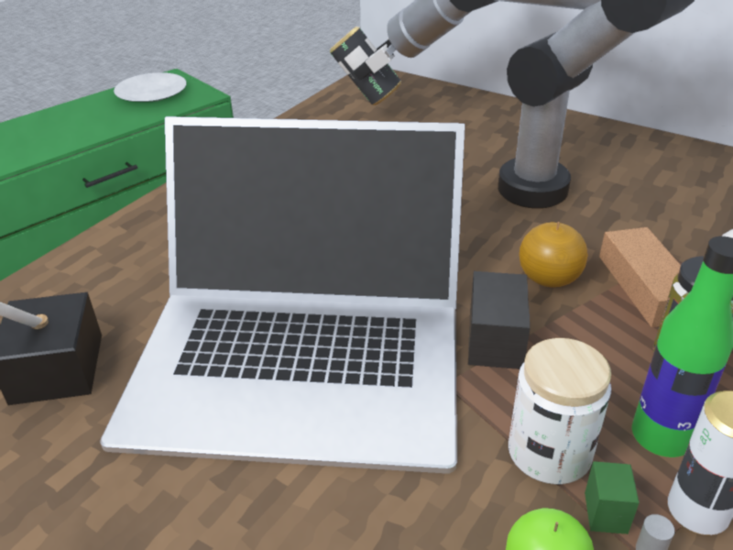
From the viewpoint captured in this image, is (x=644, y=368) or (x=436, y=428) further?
(x=644, y=368)

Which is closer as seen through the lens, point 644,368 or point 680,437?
point 680,437

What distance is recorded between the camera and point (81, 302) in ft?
2.636

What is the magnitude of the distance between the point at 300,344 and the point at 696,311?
419mm

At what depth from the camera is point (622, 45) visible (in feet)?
4.009

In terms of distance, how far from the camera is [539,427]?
640 millimetres

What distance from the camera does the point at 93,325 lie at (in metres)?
0.829

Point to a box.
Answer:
(498, 320)

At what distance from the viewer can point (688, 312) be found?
2.035 ft

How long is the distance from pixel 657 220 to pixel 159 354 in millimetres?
710

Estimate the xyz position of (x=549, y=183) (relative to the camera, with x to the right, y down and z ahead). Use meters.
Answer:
(0.268, -0.134, 1.055)

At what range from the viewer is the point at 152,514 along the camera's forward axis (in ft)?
2.183

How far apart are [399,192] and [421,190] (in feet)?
0.082

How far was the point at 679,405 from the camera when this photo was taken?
2.168 ft

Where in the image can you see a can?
(706, 471)

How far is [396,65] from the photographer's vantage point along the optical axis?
1.496 metres

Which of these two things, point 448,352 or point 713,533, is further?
point 448,352

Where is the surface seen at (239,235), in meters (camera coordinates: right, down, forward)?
(-0.155, -0.049, 0.880)

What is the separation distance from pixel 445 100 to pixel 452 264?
60.8cm
